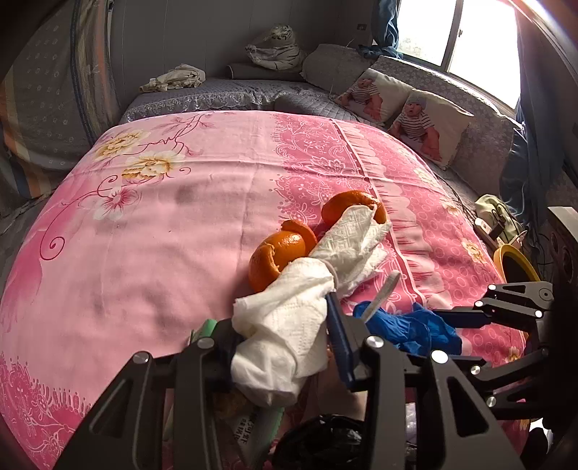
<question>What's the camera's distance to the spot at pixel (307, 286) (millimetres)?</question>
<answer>About 107mm from the camera.</answer>
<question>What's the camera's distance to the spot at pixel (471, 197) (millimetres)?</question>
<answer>About 714mm from the camera.</answer>
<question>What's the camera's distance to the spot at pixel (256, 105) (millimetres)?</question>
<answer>About 1152mm from the camera.</answer>
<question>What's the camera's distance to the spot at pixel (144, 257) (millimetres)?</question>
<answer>About 168mm from the camera.</answer>
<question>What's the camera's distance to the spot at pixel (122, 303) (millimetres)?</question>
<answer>About 137mm from the camera.</answer>
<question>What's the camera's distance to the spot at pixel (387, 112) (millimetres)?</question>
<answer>About 1004mm from the camera.</answer>
